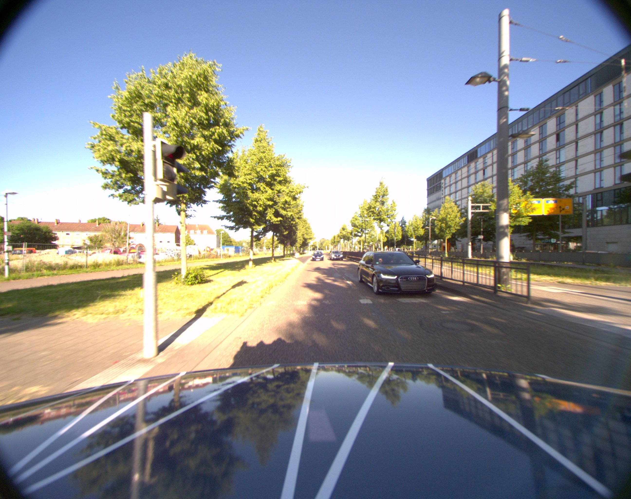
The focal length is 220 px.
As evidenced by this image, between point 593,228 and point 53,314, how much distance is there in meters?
56.7

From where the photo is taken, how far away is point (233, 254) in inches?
1715

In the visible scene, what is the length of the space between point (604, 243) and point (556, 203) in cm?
1876

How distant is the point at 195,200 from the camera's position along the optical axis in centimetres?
1068

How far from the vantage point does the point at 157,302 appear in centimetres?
721

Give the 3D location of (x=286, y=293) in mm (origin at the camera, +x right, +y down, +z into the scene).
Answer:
(-1170, 1613, 8579)

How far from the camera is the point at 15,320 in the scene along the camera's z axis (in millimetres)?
5288

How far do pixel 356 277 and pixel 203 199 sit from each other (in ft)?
30.3

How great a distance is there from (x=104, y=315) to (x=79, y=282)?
31.8 ft

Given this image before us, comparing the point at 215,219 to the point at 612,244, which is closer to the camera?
the point at 215,219

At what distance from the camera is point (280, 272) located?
16482mm

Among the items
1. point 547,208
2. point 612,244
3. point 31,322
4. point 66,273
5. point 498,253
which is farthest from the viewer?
point 612,244

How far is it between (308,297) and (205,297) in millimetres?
3604

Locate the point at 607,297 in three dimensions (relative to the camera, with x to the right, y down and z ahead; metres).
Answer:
(8.20, 1.28, 6.25)

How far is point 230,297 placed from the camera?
758cm

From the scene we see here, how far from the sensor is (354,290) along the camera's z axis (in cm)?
890

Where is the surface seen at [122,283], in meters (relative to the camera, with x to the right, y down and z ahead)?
(-10.20, 1.63, 11.64)

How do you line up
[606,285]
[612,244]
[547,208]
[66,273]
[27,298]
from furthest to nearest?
[612,244], [547,208], [66,273], [606,285], [27,298]

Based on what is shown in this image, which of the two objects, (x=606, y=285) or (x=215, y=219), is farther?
(x=215, y=219)

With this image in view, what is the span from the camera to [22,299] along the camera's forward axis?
23.8 feet

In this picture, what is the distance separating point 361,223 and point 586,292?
2213 cm

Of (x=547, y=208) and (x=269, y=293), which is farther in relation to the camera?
(x=547, y=208)

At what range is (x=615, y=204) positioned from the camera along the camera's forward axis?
3139 cm
